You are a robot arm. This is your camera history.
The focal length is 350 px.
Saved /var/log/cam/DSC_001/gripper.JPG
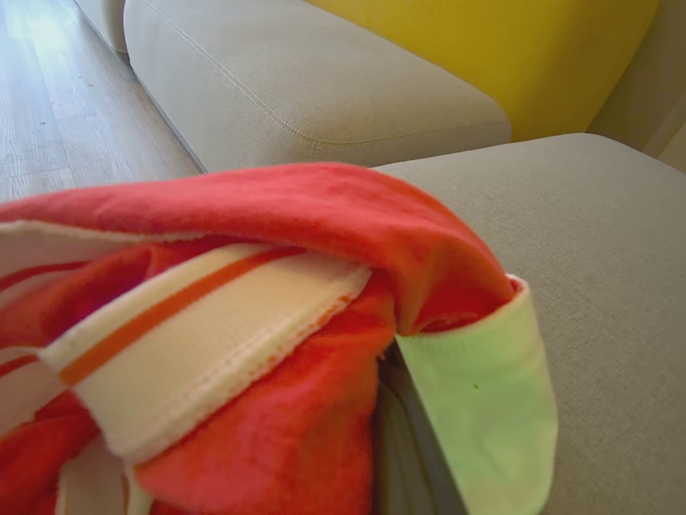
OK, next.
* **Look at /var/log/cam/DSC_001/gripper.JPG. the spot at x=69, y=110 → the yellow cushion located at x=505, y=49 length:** 1297 millimetres
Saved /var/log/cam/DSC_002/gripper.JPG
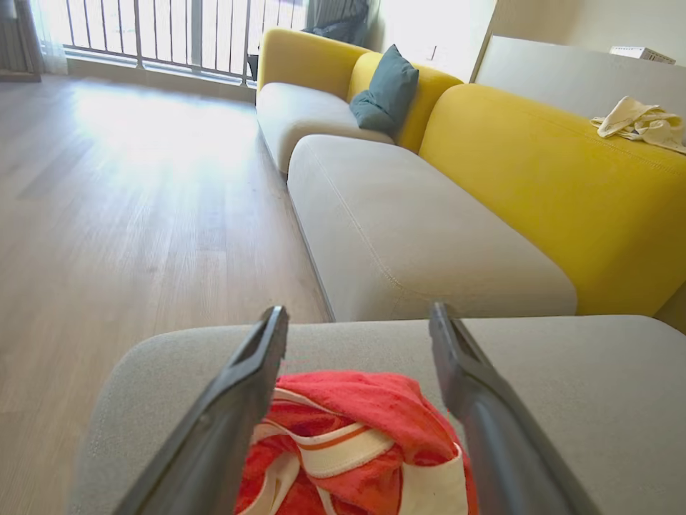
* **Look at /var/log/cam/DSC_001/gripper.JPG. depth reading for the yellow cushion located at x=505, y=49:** 720 millimetres
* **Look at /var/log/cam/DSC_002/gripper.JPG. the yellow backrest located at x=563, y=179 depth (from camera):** 917 millimetres
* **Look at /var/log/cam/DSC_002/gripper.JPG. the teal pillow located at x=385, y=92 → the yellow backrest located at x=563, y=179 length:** 1009 millimetres
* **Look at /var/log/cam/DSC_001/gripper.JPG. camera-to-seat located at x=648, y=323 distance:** 291 millimetres
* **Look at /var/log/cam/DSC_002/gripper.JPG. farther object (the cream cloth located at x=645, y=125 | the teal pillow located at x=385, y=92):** the teal pillow
